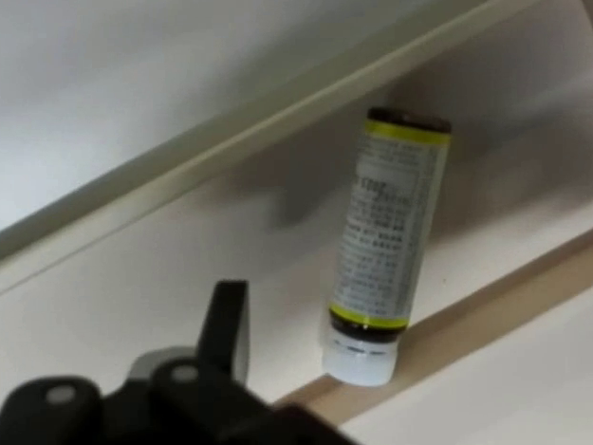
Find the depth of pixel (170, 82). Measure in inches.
Close to 7.8 in.
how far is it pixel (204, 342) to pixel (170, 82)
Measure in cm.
About 9.5 cm.
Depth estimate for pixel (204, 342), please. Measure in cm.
Looks like 12.9 cm.
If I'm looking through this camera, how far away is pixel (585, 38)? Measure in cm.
Close to 21.1 cm.
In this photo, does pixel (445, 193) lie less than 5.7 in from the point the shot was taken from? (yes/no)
No.
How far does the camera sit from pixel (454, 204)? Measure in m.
Somewhere near 0.218 m.
